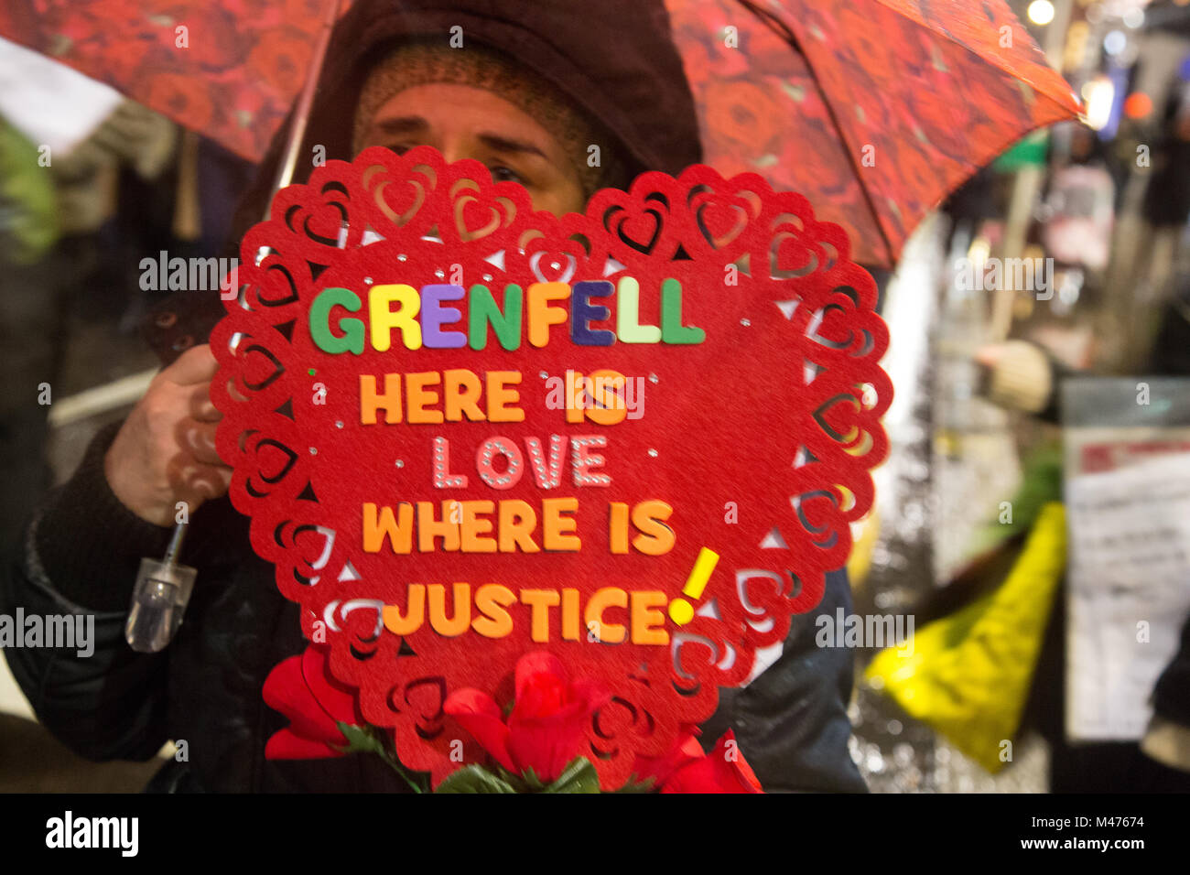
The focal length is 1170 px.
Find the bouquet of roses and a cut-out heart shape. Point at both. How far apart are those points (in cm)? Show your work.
Bouquet of roses: pixel (500, 731), depth ≈ 61.3 cm
Cut-out heart shape: pixel (546, 438), depth ≈ 62.9 cm
Difference across the image ≈ 15.5 cm
Depth difference = 62.9 - 61.3 = 1.6 cm
Total distance = sqrt(difference across the image^2 + depth difference^2) = sqrt(15.5^2 + 1.6^2) = 15.6 cm
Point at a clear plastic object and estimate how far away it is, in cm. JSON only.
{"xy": [159, 599], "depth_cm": 66.9}
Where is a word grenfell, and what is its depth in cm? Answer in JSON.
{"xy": [495, 319], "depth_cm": 62.8}
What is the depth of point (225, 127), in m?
0.688
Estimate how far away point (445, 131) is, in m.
0.642
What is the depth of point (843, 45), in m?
0.631
